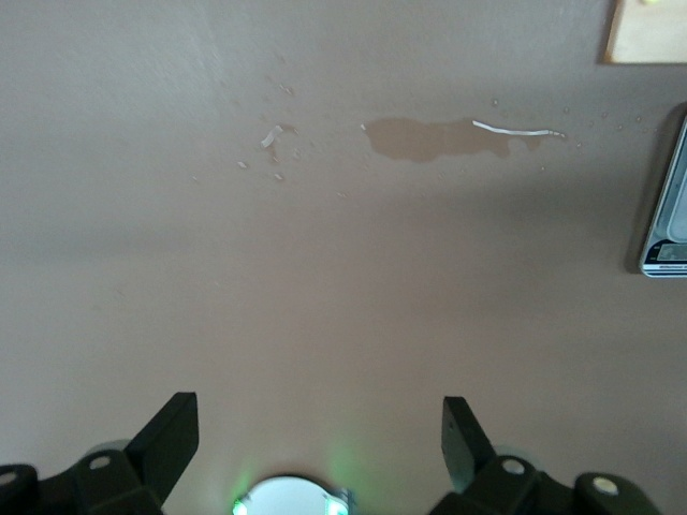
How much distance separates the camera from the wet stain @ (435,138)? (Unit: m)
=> 0.458 metres
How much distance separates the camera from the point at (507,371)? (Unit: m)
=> 0.592 metres
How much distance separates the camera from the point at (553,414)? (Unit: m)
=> 0.625 metres
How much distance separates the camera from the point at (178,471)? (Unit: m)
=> 0.133 metres
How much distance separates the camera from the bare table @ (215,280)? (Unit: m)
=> 0.530 metres
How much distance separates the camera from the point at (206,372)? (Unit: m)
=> 0.593 metres
